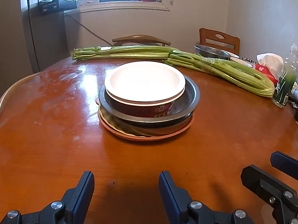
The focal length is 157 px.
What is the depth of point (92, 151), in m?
0.220
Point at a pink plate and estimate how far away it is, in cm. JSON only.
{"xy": [142, 139], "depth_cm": 19.9}
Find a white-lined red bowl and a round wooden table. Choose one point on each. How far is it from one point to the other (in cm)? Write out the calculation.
White-lined red bowl: pixel (145, 83), depth ≈ 20.6 cm
Round wooden table: pixel (39, 139), depth ≈ 23.7 cm
Gap in the image plane ≈ 19.1 cm
Depth gap = 23.7 - 20.6 = 3.1 cm
Straight-line distance = sqrt(gap in the image plane^2 + depth gap^2) = sqrt(19.1^2 + 3.1^2) = 19.3 cm
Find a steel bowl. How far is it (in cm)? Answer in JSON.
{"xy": [190, 98], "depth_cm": 19.6}
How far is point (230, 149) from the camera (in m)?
0.218
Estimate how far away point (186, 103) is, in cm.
18.9
